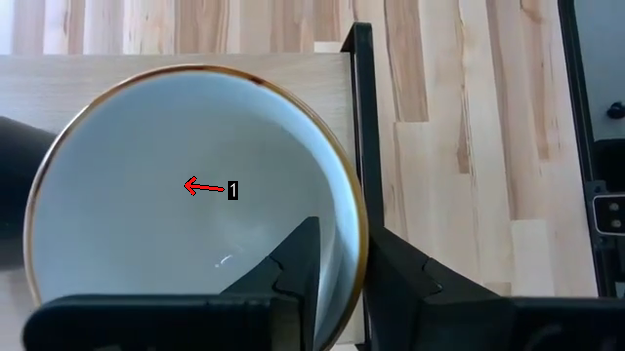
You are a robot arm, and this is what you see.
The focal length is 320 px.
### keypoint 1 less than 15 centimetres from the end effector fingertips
Yes.

